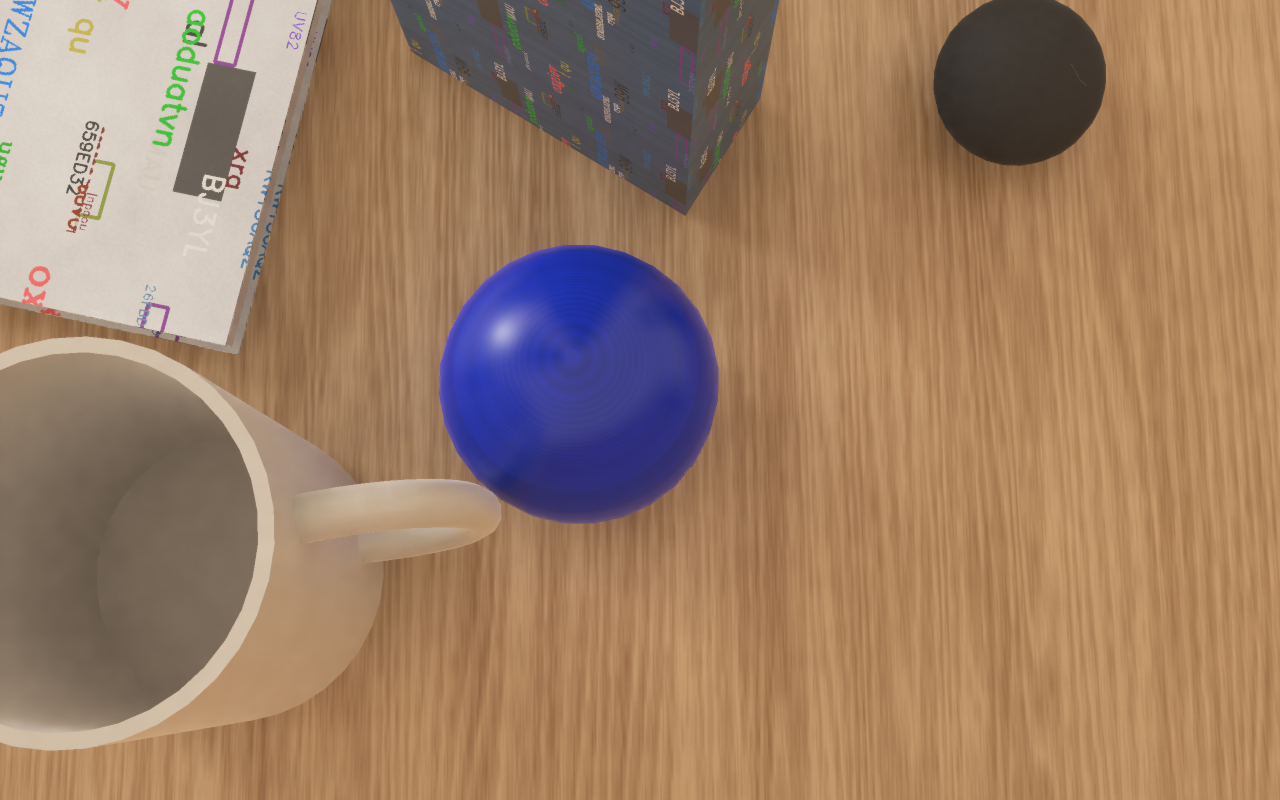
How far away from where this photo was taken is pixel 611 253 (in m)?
0.352

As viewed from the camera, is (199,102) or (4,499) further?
(199,102)

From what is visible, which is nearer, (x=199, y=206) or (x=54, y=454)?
(x=54, y=454)

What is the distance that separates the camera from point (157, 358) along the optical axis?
282mm

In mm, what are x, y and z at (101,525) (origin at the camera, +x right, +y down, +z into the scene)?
(-137, 32, 384)

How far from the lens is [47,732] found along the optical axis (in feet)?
0.894

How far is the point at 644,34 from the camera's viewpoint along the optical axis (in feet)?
0.987

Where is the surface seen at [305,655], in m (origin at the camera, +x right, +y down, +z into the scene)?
(-0.073, 0.056, 0.330)

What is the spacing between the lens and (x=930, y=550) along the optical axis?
1.276 feet

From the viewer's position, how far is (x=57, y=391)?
1.008 ft

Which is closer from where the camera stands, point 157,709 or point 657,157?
point 157,709

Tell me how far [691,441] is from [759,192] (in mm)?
89

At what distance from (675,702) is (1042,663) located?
0.094 meters

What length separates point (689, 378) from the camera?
0.342 m

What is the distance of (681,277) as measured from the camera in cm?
40.1

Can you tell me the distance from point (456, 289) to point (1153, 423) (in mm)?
186

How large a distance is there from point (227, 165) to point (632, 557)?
0.146 metres
